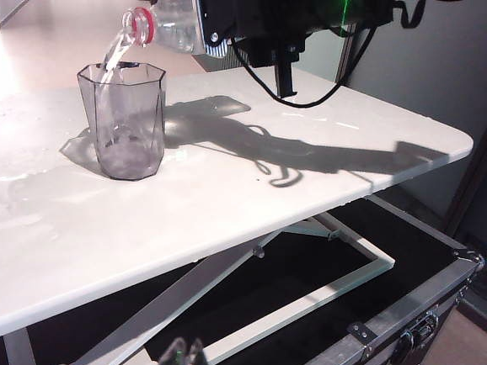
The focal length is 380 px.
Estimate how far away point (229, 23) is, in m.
0.360
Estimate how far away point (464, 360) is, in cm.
110.8
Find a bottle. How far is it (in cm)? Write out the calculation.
Pixel: (169, 24)
Endpoints: (124, 27), (200, 27)
Size in the image = 200 − 124 = 76 px
True size ≈ 7.3 cm
Distance = focal length × true size / size in the image = 380 × 7.3 / 76 = 36.5 cm
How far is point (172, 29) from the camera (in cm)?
37.6
